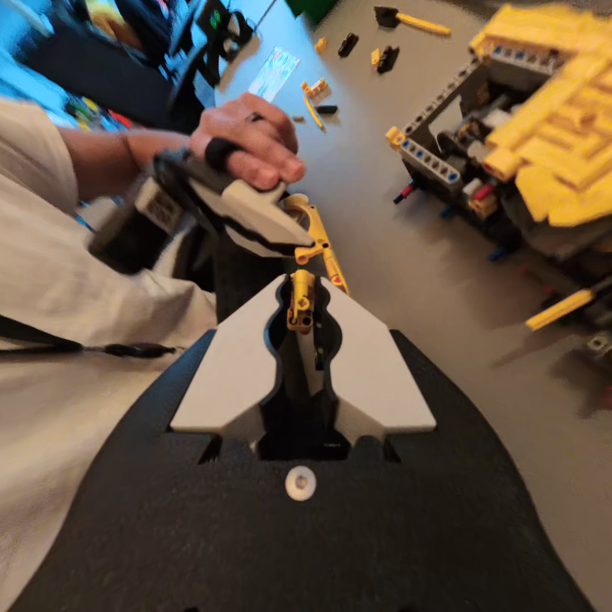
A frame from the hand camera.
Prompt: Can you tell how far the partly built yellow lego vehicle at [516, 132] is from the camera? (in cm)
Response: 11.3 cm

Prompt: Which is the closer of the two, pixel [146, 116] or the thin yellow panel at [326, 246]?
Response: the thin yellow panel at [326, 246]

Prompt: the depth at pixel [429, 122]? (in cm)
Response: 17.7 cm

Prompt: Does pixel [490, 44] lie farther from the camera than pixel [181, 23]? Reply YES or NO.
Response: NO

